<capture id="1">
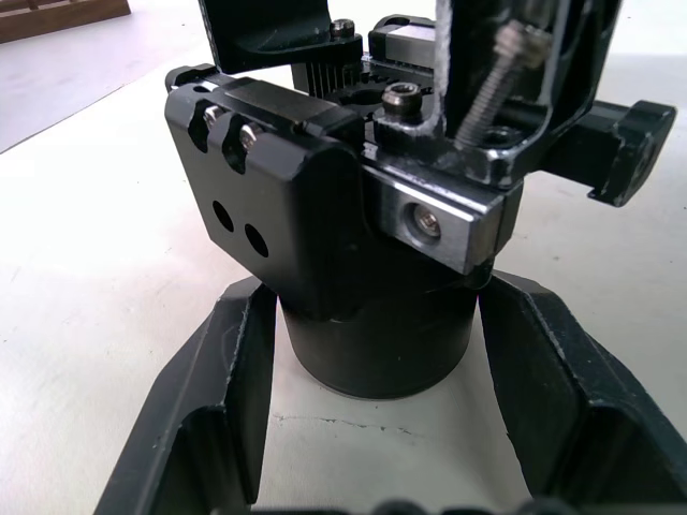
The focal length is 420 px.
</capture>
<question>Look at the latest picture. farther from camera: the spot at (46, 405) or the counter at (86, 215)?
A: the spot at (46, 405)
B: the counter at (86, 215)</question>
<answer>B</answer>
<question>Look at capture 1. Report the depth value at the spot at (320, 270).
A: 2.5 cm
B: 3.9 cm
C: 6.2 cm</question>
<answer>C</answer>
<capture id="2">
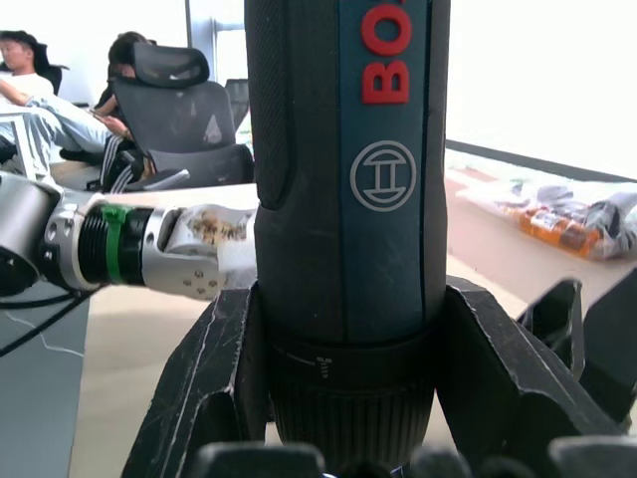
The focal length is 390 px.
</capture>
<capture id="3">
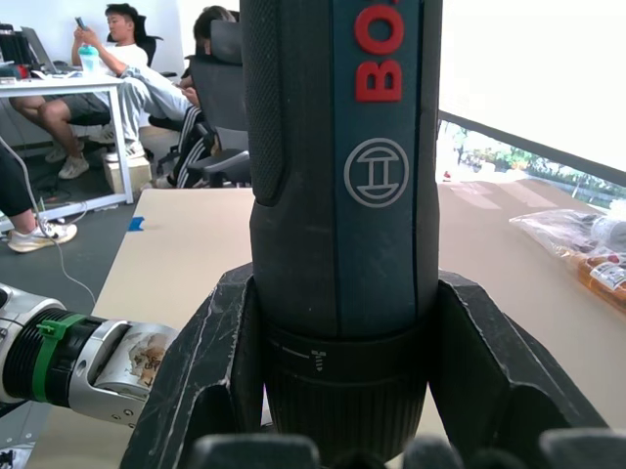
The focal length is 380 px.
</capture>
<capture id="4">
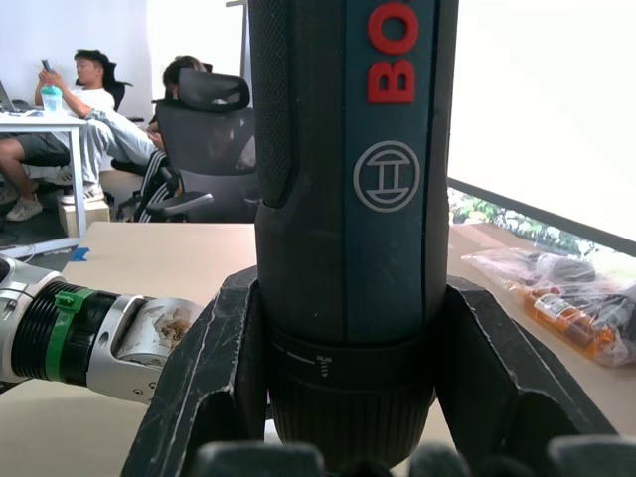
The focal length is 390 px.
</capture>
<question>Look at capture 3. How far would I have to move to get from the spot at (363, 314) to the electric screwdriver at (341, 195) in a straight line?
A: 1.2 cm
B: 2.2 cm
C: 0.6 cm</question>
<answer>B</answer>
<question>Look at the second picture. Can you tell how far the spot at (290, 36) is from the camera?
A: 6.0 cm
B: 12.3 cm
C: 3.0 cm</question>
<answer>A</answer>
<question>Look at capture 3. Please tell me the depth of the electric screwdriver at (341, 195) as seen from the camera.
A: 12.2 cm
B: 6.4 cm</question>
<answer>B</answer>
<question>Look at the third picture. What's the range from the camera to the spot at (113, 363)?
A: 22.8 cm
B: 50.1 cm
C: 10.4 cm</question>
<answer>A</answer>
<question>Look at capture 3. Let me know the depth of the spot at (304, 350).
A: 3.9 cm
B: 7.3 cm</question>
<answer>B</answer>
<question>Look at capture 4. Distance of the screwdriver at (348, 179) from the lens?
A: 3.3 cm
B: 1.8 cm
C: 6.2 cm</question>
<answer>C</answer>
